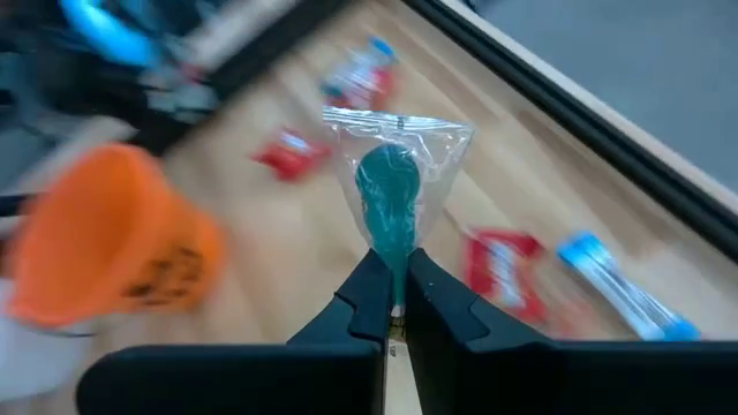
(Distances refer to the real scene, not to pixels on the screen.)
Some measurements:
Q1. How far would I have to move to get from pixel <36, 321> to pixel <333, 308> in a straight line?
A1. 359 millimeters

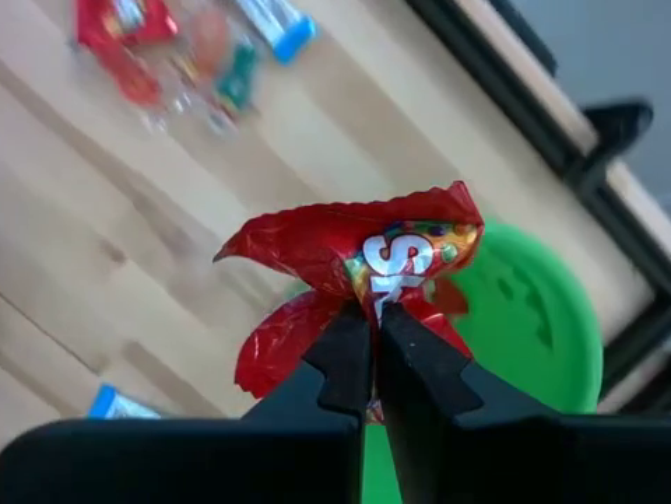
Q2. How far would I have to move to get from pixel <231, 297> to pixel <585, 56> in a straight line?
A2. 1213 millimeters

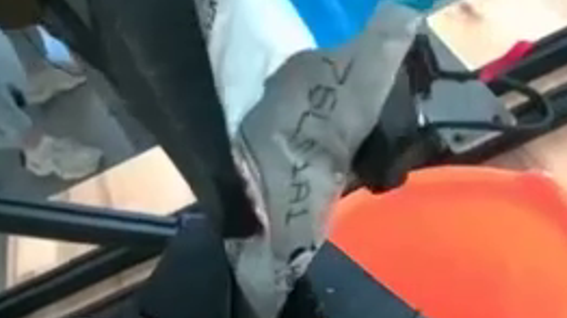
Q3. How far would I have to move to get from pixel <429, 182> to pixel <63, 247> in a straight line?
A3. 370 millimeters

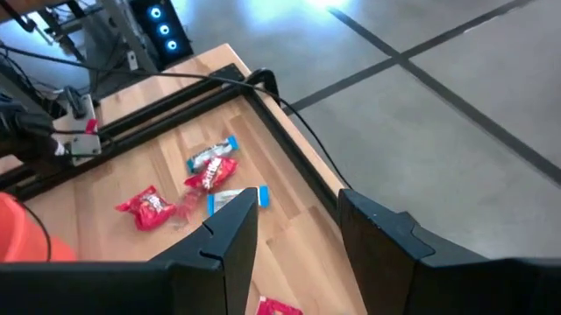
Q4. How far would I have to move to get from pixel <216, 42> to pixel <357, 114> in a straight line?
A4. 1309 millimeters

